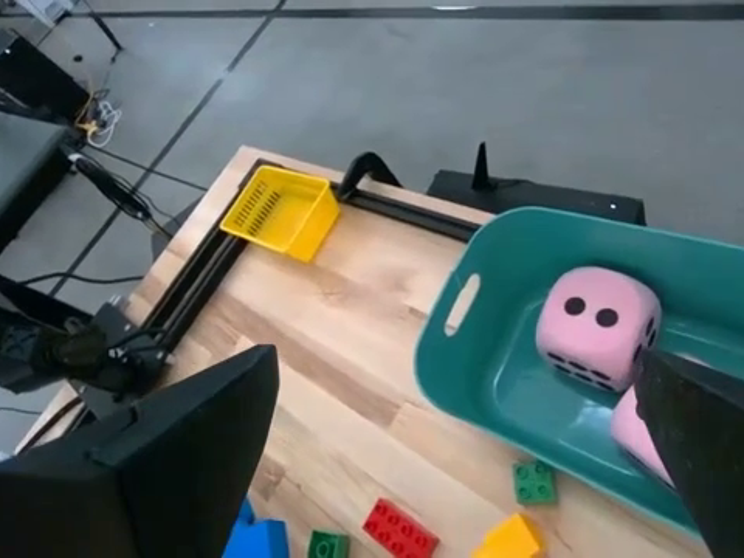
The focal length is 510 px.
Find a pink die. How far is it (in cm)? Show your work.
Location: (600, 315)
Opposite edges: (544, 304), (650, 346)
Apparent span = sqrt((650 - 544)**2 + (346 - 304)**2) = 114 px
Physical span ~ 9.0 cm
Distance = focal length * physical span / apparent span = 510 * 9.0 / 114 = 40.3 cm
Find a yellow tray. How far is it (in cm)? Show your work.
Location: (282, 214)
Opposite edges: (268, 248), (297, 173)
Apparent span = sqrt((297 - 268)**2 + (248 - 173)**2) = 80 px
Physical span ~ 11.8 cm
Distance = focal length * physical span / apparent span = 510 * 11.8 / 80 = 75.2 cm
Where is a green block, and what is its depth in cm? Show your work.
Location: (530, 473)
Opposite edges: (515, 484), (554, 481)
Apparent span = sqrt((554 - 515)**2 + (484 - 481)**2) = 39 px
Physical span ~ 3.3 cm
Distance = focal length * physical span / apparent span = 510 * 3.3 / 39 = 43.2 cm
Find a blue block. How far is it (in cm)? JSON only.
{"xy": [268, 532], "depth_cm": 49.2}
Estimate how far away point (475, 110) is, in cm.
197.4
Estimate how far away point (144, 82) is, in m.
3.461
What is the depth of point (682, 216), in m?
1.422
